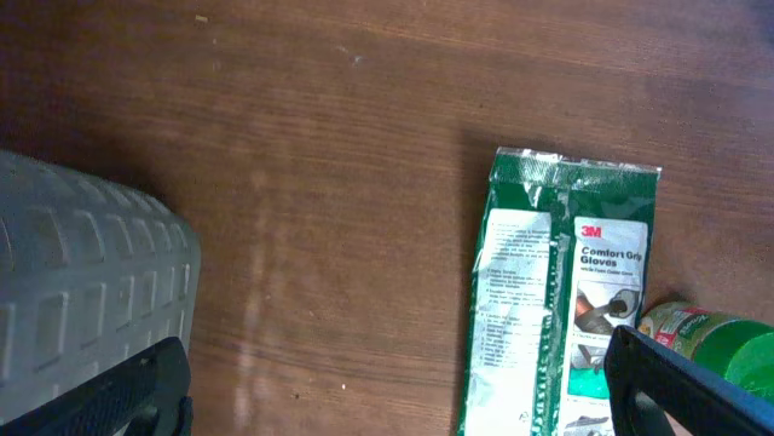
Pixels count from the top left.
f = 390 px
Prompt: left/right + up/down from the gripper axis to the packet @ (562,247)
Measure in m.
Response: Move 0.132 metres right and 0.076 metres down.

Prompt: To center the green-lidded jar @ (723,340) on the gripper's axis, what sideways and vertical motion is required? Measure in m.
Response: It's 0.201 metres right and 0.095 metres down.

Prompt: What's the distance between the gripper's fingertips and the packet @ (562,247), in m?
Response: I estimate 0.239 metres.

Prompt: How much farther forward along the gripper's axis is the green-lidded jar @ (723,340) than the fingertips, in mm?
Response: 106 millimetres.

